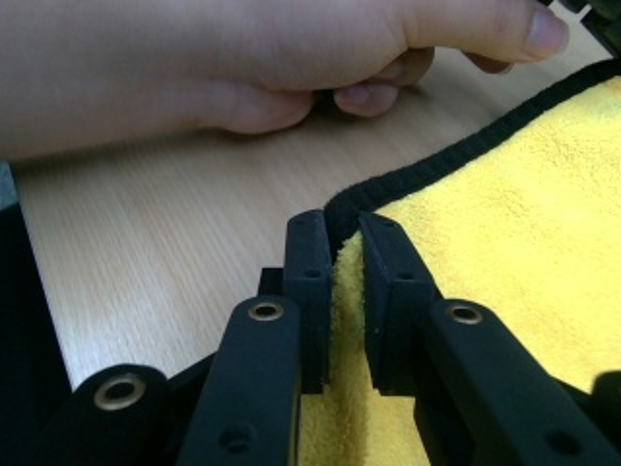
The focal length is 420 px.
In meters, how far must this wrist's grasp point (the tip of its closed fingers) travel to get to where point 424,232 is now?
0.037

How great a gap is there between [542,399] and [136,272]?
12.8 centimetres

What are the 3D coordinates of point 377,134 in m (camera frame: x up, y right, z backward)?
(0.045, 0.030, -0.192)

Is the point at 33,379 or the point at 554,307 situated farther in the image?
the point at 33,379

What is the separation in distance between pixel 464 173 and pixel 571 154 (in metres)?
0.046

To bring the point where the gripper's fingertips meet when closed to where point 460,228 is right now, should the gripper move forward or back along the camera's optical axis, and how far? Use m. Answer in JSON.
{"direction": "forward", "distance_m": 0.026}

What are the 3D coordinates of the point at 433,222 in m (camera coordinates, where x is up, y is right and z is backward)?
(0.003, 0.040, -0.138)

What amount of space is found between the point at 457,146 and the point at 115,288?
0.442ft

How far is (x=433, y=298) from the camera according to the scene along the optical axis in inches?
3.03

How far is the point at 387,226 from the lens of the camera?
0.098 metres

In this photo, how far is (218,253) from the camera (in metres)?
0.151

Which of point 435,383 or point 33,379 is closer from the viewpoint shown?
point 435,383

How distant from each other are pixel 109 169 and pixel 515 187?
15.6cm

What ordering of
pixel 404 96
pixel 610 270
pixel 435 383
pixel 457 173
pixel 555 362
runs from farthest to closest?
1. pixel 404 96
2. pixel 457 173
3. pixel 610 270
4. pixel 555 362
5. pixel 435 383

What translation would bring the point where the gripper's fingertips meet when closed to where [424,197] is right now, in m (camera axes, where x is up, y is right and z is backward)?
(0.019, 0.032, -0.033)

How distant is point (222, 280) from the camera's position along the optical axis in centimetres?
14.5

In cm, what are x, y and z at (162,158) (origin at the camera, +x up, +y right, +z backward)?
(3.1, -6.2, -17.5)

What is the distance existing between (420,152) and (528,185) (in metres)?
0.049

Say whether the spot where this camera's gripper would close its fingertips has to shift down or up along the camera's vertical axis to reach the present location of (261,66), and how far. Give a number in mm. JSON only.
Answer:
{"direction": "up", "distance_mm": 63}

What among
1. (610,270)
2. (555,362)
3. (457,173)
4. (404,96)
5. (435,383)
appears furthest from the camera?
(404,96)

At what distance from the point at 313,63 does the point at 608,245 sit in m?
0.114

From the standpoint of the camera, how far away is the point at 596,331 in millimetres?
115

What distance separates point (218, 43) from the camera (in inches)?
5.25

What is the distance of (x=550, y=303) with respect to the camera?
0.120 meters

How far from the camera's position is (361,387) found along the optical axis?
0.095 m

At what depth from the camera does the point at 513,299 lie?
4.77 inches

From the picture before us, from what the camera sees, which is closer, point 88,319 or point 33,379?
point 88,319
